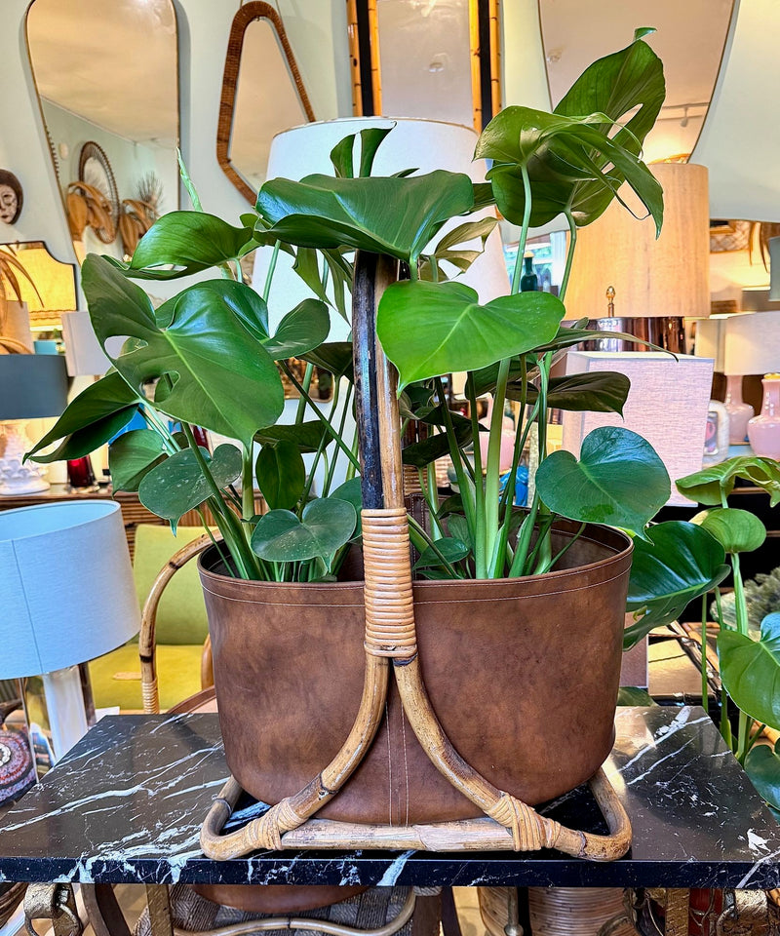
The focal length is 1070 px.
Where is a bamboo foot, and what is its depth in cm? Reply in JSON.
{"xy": [423, 833], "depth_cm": 97.6}
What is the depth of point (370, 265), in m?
0.921
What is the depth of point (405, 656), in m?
0.924
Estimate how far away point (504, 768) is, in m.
0.973
